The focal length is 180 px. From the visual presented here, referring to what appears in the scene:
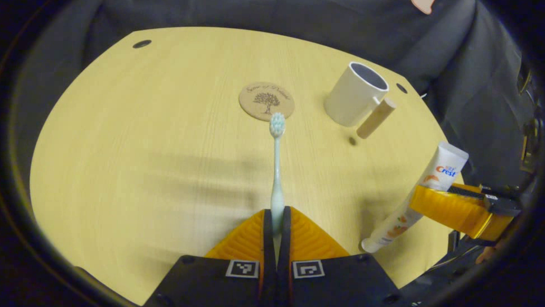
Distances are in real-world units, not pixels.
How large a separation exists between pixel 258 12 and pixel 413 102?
71.7cm

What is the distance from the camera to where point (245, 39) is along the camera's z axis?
1.347 ft

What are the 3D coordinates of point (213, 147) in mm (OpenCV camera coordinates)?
(-78, -8, 226)

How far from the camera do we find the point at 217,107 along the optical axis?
0.859 ft

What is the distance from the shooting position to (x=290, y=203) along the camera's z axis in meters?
0.213

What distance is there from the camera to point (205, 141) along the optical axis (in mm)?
226

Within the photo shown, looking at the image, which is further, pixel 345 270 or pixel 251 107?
pixel 251 107

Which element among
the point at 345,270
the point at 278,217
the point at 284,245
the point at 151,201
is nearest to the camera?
the point at 345,270

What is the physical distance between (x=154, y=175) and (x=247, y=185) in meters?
0.118

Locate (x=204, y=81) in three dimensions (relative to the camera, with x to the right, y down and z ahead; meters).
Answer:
(-0.125, -0.145, 0.285)

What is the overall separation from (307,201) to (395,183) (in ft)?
0.630

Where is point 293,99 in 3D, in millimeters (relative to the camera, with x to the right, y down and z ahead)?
(40, -112, 315)

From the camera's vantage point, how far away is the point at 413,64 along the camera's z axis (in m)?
0.557

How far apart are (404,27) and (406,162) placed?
0.746 metres

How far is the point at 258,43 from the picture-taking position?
0.410 meters

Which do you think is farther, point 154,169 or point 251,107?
point 251,107

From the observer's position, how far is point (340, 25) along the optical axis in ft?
1.651

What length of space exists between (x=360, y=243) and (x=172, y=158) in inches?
11.24

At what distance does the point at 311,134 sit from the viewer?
278mm

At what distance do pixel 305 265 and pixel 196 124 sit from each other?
0.235 meters

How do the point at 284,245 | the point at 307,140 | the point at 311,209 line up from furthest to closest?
1. the point at 307,140
2. the point at 311,209
3. the point at 284,245

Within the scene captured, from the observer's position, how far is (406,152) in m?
0.333

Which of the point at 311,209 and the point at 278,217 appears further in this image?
the point at 311,209
